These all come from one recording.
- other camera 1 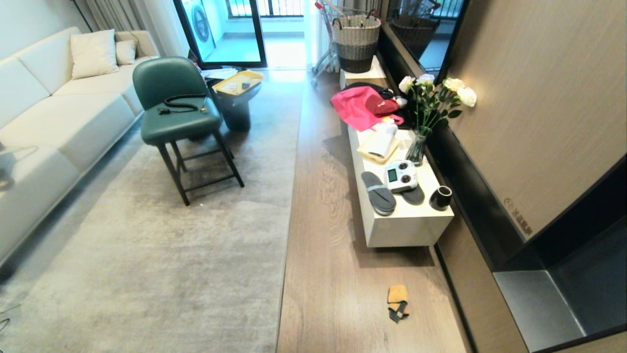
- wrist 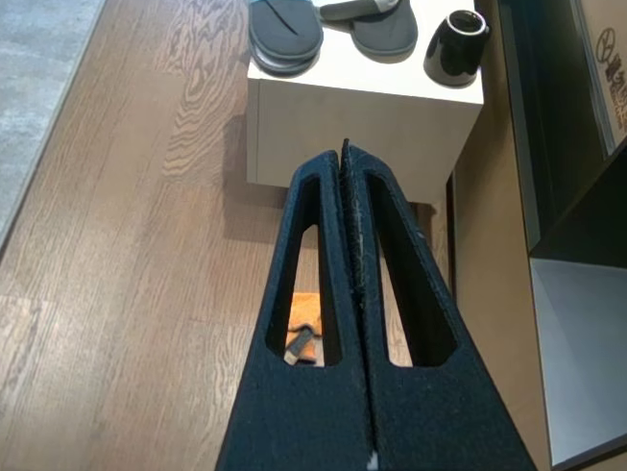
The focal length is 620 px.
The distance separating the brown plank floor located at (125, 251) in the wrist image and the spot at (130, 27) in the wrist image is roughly 26 in.
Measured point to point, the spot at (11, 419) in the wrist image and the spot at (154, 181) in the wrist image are 21 in apart.
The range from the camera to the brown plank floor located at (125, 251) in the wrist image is 49 in.
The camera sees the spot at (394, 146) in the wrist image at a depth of 43 in.
